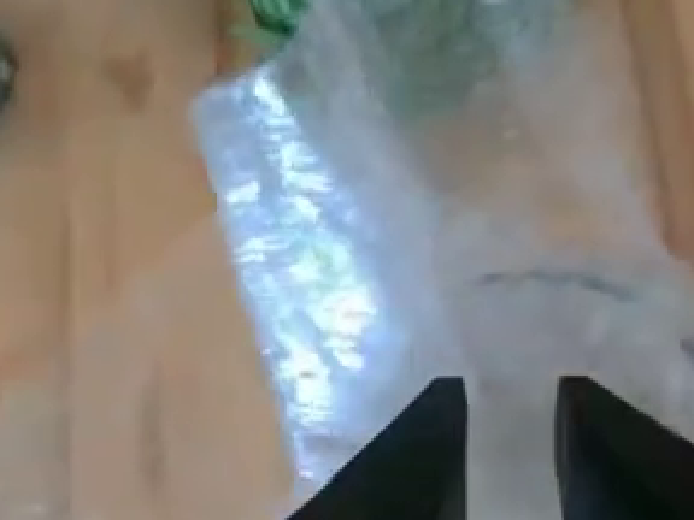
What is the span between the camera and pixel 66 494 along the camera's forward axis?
1.091 feet

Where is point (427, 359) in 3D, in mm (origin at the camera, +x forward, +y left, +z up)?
(280, -30, -36)

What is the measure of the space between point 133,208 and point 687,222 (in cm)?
22.8

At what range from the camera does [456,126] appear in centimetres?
29.6

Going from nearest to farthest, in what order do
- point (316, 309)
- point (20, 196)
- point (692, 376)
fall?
point (692, 376), point (316, 309), point (20, 196)

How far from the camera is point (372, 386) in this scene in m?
0.287

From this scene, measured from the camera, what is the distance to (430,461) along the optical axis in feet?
0.248

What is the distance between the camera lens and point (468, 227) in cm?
28.6

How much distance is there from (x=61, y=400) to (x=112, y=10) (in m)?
0.179

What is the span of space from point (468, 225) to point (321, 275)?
0.197ft

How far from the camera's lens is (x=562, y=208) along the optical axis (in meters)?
0.273

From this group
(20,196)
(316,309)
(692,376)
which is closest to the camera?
(692,376)

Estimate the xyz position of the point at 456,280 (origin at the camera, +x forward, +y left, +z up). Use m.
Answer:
(0.283, -0.041, -0.008)

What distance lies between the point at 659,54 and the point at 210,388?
21.2 cm

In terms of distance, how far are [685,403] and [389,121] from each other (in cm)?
14.7

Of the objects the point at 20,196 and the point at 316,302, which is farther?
the point at 20,196

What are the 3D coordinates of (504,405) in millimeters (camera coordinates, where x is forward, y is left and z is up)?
(266, -55, -51)

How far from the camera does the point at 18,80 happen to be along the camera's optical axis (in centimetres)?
39.5

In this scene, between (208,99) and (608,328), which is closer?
(608,328)

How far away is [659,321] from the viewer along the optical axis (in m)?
0.251

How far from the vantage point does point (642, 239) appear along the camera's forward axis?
259mm

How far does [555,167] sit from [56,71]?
0.243 m

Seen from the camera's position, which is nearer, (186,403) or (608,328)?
(608,328)
